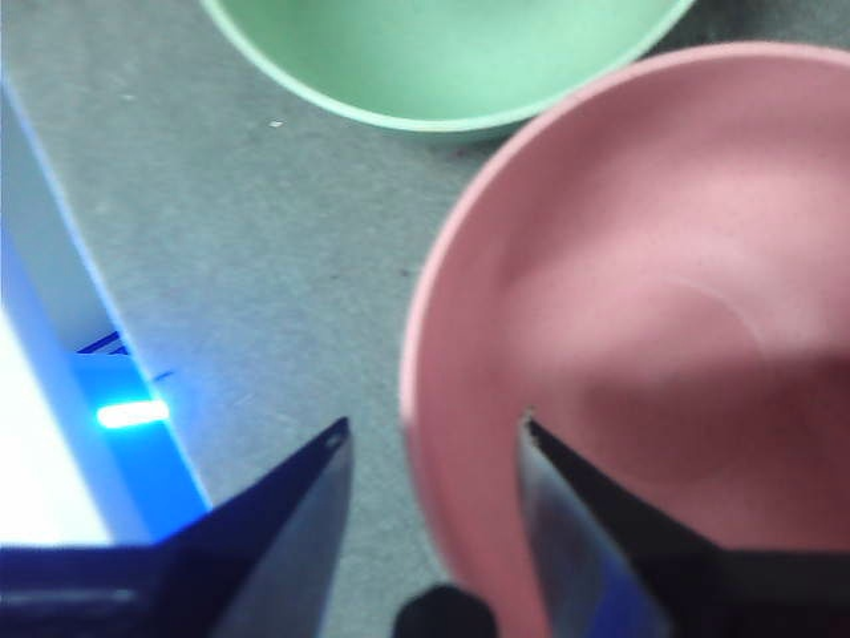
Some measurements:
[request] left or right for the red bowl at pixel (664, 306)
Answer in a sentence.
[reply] In this image, the red bowl at pixel (664, 306) sits on the gripper's right.
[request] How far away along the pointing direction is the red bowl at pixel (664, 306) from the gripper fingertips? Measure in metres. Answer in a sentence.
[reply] The gripper's remaining advance to be level with the red bowl at pixel (664, 306) is 0.072 m.
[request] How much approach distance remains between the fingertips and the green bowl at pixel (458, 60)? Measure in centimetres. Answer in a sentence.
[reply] Counting only the direction the gripper points, the green bowl at pixel (458, 60) is ahead of the jaw tips by 11.1 cm.
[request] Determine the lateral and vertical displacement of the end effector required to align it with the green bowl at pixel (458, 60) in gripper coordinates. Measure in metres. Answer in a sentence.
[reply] The sideways and vertical offset from the gripper's axis to the green bowl at pixel (458, 60) is 0.008 m right and 0.080 m up.
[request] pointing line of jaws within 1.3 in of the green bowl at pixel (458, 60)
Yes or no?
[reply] No
